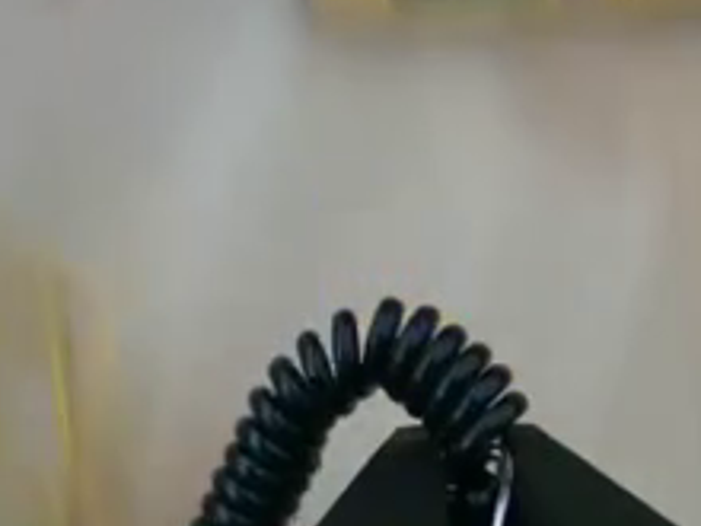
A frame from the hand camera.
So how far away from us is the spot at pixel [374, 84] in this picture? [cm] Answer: approx. 21.3 centimetres
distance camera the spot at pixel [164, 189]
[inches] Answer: approx. 7.9 inches
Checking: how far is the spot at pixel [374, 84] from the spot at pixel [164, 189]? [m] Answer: approx. 0.048 metres
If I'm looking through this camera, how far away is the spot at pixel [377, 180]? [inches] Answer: approx. 8.2 inches
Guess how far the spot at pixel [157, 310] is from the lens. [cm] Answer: approx. 19.5 centimetres
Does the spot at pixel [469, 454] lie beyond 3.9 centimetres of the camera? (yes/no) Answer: yes
